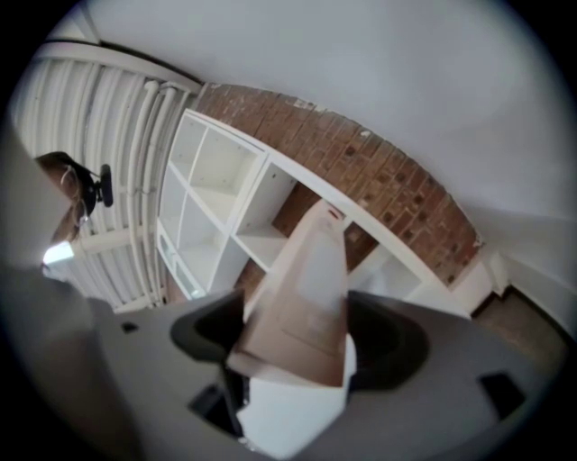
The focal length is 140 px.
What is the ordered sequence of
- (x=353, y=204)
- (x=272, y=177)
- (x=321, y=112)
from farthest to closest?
(x=321, y=112)
(x=272, y=177)
(x=353, y=204)

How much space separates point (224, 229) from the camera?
42.8 cm

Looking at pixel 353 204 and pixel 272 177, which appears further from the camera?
pixel 272 177

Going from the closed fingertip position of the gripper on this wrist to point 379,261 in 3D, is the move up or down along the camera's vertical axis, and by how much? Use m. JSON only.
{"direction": "down", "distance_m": 0.076}

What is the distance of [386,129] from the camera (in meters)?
0.369

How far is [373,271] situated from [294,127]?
733 millimetres

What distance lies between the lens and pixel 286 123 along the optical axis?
0.582m

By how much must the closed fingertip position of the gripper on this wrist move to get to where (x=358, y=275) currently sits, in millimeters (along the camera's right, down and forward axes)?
(278, 142, 390)

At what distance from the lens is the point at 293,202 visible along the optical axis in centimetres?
64.3

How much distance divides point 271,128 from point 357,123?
421 millimetres

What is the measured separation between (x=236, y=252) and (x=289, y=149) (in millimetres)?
541

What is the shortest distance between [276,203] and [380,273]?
1.527 feet

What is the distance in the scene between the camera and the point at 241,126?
68.6 cm

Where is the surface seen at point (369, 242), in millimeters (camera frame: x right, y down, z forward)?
(337, 65, 536)

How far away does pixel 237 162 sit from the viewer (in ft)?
2.030

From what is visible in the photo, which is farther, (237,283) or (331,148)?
(237,283)

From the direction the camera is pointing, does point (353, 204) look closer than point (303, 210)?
Yes

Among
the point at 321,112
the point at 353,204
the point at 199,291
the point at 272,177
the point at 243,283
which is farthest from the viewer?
the point at 243,283

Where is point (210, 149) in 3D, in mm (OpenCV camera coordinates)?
(-325, -318, 457)

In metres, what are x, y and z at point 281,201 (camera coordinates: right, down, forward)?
(-0.037, -0.107, 0.540)

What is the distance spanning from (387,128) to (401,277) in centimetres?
50.1

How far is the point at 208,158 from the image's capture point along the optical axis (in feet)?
1.581

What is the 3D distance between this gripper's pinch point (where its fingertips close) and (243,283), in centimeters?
92.3

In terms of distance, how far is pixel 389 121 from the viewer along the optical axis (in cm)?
31.9

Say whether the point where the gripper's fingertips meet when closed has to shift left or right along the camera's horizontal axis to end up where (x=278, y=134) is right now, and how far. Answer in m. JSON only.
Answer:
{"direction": "left", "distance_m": 0.058}

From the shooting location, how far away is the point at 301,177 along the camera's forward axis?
0.958 ft

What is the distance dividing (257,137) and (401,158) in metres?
0.707
